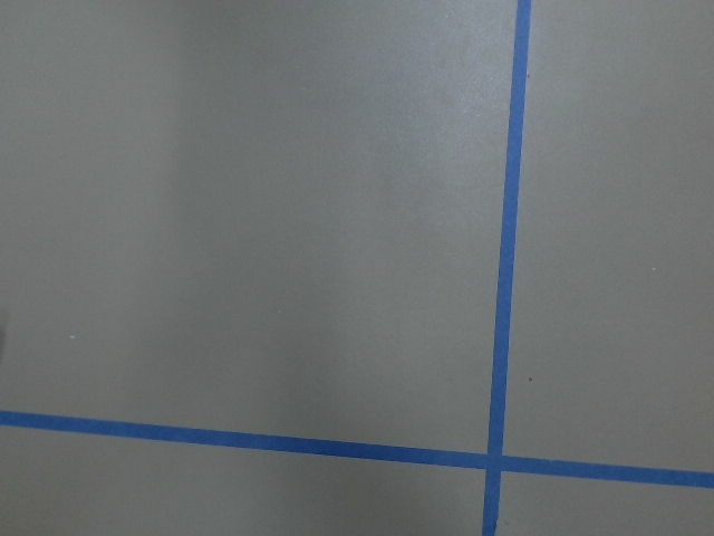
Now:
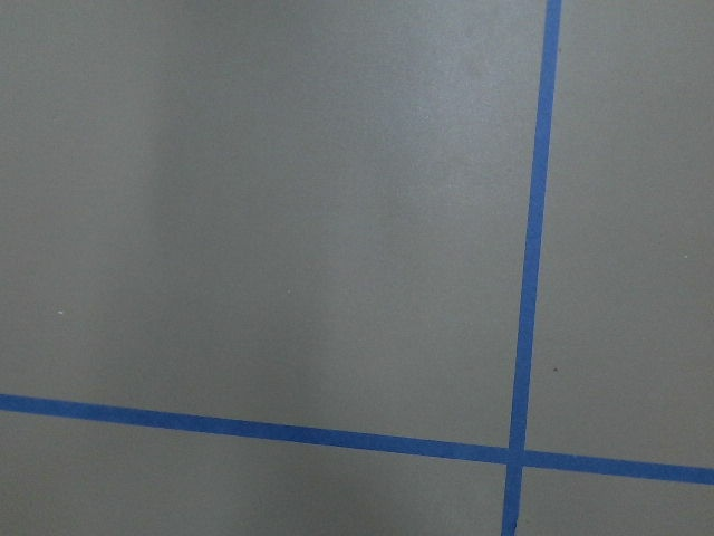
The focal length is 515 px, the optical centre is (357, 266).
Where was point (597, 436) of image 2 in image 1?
[571, 440]
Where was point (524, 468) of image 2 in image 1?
[502, 472]
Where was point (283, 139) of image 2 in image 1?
[272, 172]
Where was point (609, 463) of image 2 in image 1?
[583, 466]
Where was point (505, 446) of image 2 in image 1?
[485, 452]
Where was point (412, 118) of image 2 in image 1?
[390, 149]
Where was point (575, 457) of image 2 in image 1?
[550, 460]
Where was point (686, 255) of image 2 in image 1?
[650, 268]
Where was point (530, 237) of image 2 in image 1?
[503, 256]
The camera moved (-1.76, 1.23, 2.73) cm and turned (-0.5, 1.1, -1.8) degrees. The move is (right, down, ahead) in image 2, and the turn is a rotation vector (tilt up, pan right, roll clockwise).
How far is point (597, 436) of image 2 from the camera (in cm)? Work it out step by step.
In image 1: (571, 440)
Lens distortion: small
Without the rotation = (571, 440) rotated by (0.5, -1.1, 1.8) degrees = (553, 440)
Disparity in x = 553 - 597 = -44 px
Pixels from centre = 553 - 357 = 196 px
Depth = (focal length × move right - pixels from centre × move ahead) / disparity = (515 × (-1.76) - 196 × 2.73) / (-44) = (-906.4 - 535.08) / (-44) = -1441.48 / (-44) = 32.8 cm
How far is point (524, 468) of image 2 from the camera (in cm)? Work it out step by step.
In image 1: (502, 472)
Lens distortion: small
Without the rotation = (502, 472) rotated by (0.5, -1.1, 1.8) degrees = (485, 470)
Disparity in x = 485 - 524 = -39 px
Pixels from centre = 485 - 357 = 128 px
Depth = (focal length × move right - pixels from centre × move ahead) / disparity = (515 × (-1.76) - 128 × 2.73) / (-39) = (-906.4 - 349.44) / (-39) = -1255.84 / (-39) = 32.2 cm
